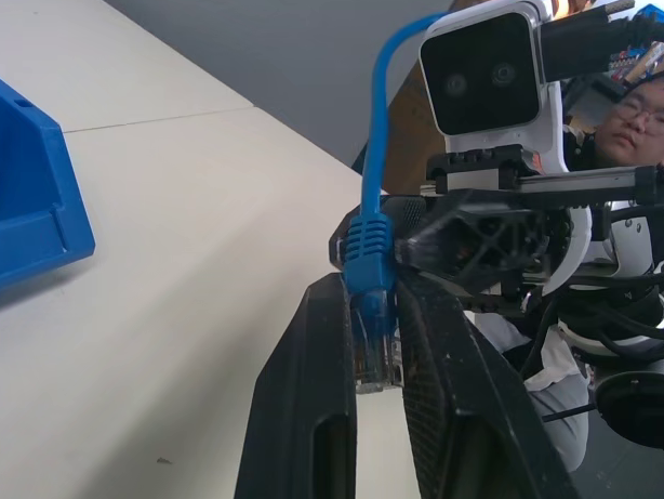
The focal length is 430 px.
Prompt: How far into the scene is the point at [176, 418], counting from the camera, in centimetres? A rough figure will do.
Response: 20 cm

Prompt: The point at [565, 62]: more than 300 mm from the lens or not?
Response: No

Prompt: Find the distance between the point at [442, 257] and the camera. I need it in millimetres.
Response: 107 mm

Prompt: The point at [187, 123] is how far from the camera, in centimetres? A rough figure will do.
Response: 45 cm

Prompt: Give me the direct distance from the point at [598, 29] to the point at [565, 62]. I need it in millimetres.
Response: 12 mm

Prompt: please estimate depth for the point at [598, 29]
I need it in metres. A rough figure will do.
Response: 0.13 m

